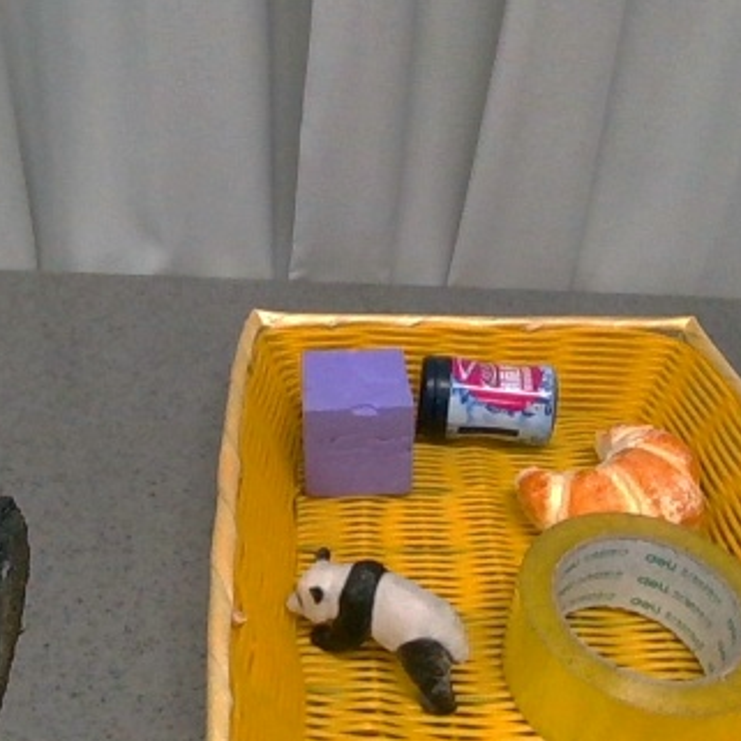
Ignoring sideways offset, the yellow basket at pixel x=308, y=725 is ahead of the fingertips along the approach axis by seven inches.
To line up with the yellow basket, the gripper must shift left.
